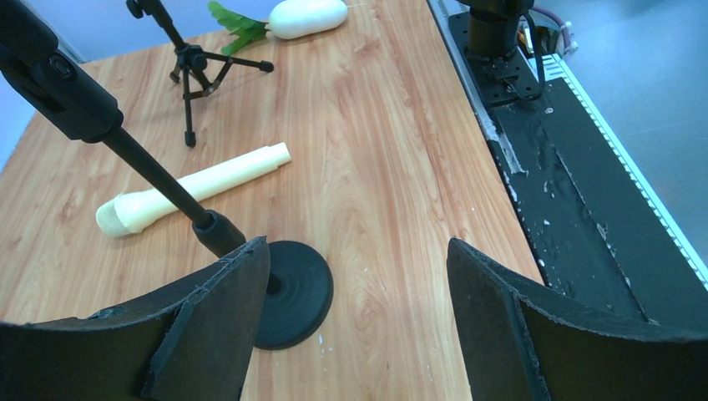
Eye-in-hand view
[request] Can you tell if the surface at <261, 329> is more than 20 cm away from the camera? Return a boolean.
[reply] true
[request] Quick one: the surface at <619, 306> or the surface at <313, 180>, which is farther out from the camera?
[reply] the surface at <313, 180>
[request] Does the surface at <426, 291> fall at a range of less than 10 cm from the camera? Return a boolean.
[reply] false
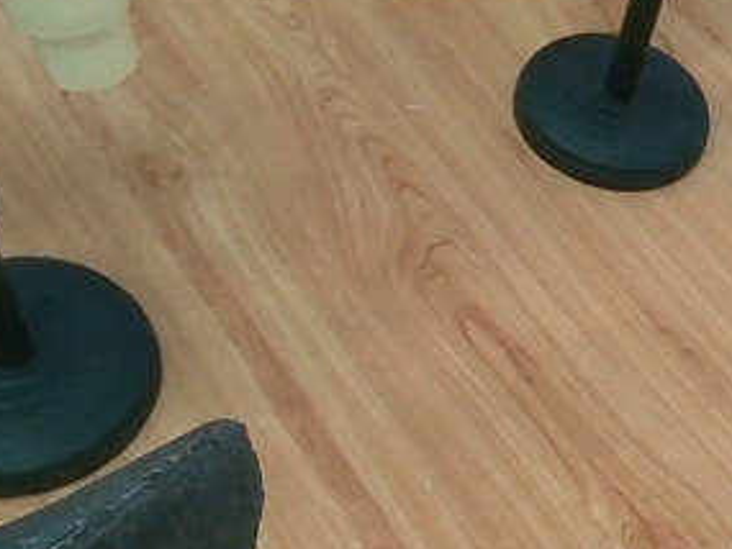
[request] Can you tell if the surface at <666, 116> is more than 91 cm away from the camera? Return a boolean.
[reply] false
[request] Quick one: the surface at <566, 434> or the surface at <522, 34>, which is farther out from the camera?
[reply] the surface at <522, 34>
[request] Does the surface at <191, 542> fall at a range of less than 30 cm from the camera? Return a boolean.
[reply] true
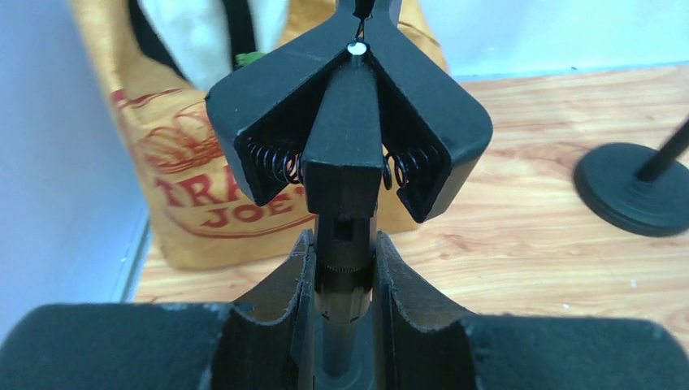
[request] Can you tell if the surface at <335, 227> is more than 6.5 cm away from the camera? Return a boolean.
[reply] true
[request] Quick one: the surface at <95, 216> or the surface at <300, 264>, which is farther out from the camera?
[reply] the surface at <95, 216>
[request] Does the surface at <250, 223> fall at a range of less than 20 cm from the camera? Return a boolean.
[reply] false
